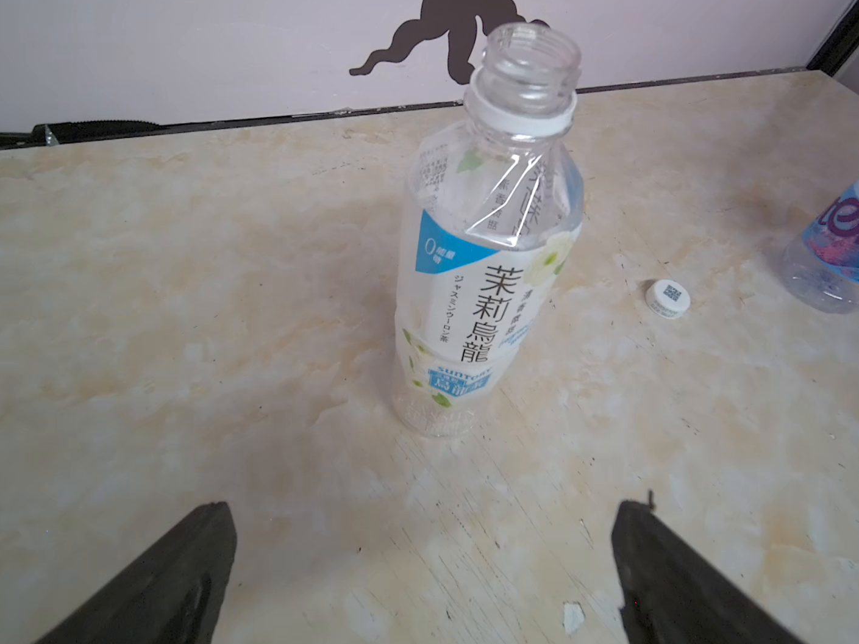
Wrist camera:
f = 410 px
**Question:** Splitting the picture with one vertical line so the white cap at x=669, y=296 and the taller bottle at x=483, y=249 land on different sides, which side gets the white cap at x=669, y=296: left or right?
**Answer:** right

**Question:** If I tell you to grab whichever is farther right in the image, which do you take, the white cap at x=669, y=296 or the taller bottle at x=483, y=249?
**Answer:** the white cap

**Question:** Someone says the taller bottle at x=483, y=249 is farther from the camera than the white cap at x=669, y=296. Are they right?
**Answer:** no

